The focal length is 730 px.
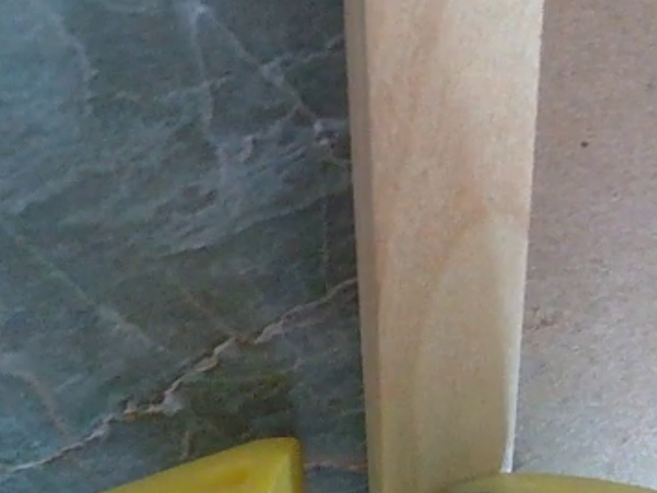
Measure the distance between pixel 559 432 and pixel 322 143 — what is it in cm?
5.5

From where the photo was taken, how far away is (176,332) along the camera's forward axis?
0.086 m

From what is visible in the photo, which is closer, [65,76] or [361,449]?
[65,76]

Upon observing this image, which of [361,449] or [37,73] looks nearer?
[37,73]

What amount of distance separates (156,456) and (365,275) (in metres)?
0.040

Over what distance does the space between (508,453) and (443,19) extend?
0.052 m

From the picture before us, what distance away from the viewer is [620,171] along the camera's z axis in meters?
0.082

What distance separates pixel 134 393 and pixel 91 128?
33mm

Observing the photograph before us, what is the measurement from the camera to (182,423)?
93 mm

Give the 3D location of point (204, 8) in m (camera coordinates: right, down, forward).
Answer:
(-0.012, -0.023, 0.069)

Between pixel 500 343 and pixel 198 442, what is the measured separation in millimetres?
41

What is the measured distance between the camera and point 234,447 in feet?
0.296

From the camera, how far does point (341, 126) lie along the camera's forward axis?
0.077 meters

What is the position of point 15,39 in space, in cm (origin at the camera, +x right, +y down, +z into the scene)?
(-2.9, -1.9, 6.9)

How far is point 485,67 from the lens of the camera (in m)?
0.065

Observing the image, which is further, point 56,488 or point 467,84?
point 56,488

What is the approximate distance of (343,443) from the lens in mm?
98

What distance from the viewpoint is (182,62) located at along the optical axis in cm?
7.1

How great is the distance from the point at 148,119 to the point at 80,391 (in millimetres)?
35

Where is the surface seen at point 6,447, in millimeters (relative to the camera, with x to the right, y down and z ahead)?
(-38, 24, 91)

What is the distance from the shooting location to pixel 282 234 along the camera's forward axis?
82mm
